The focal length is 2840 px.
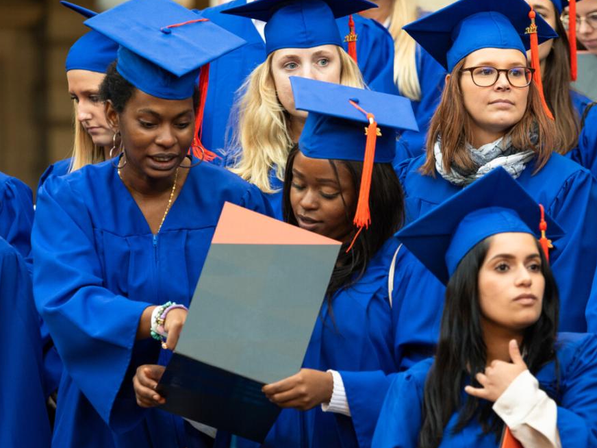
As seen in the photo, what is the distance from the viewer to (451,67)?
10773 millimetres

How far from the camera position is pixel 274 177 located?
1108 centimetres

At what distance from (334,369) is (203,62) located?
1.09 metres

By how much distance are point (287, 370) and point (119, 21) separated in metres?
2.02

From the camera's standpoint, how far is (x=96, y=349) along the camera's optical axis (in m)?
8.93

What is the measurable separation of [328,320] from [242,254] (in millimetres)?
965

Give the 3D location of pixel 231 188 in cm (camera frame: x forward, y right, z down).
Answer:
(964, -23, -12)

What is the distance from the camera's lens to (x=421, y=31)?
10884 millimetres

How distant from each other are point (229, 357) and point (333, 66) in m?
3.61

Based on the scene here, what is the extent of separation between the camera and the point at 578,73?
13.5m

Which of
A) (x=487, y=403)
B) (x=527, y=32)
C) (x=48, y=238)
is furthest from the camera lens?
(x=527, y=32)

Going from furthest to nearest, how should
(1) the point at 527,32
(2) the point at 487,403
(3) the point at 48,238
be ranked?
(1) the point at 527,32
(3) the point at 48,238
(2) the point at 487,403

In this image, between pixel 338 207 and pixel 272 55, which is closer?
pixel 338 207

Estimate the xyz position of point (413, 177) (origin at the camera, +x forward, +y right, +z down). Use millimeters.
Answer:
(10713, 435, -177)

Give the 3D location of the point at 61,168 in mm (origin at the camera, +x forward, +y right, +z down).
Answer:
(12079, -1006, -237)

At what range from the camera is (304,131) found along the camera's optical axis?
950 cm

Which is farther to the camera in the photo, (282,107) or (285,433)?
(282,107)

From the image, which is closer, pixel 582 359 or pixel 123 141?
pixel 582 359

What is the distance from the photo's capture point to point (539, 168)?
405 inches

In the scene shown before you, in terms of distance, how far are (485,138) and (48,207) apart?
192 cm

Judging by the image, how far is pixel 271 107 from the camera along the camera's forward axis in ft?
37.1

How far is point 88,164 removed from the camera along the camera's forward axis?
10083 millimetres

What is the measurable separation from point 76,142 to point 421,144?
155 cm
